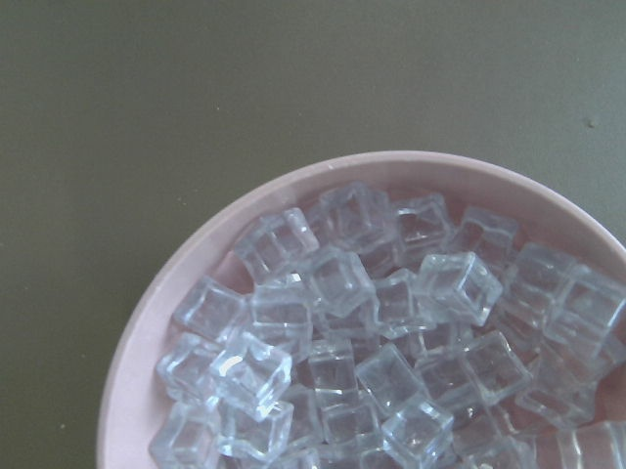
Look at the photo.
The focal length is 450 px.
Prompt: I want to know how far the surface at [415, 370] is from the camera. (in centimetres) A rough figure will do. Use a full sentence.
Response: The surface at [415, 370] has a depth from the camera of 19 centimetres.

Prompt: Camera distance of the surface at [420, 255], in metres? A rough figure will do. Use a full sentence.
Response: Measured from the camera, the surface at [420, 255] is 0.19 metres away.

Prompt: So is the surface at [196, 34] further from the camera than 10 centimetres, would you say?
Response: yes

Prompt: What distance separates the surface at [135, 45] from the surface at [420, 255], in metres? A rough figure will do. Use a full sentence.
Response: The distance from the surface at [135, 45] to the surface at [420, 255] is 0.19 metres.

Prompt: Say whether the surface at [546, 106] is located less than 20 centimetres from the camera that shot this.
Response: no

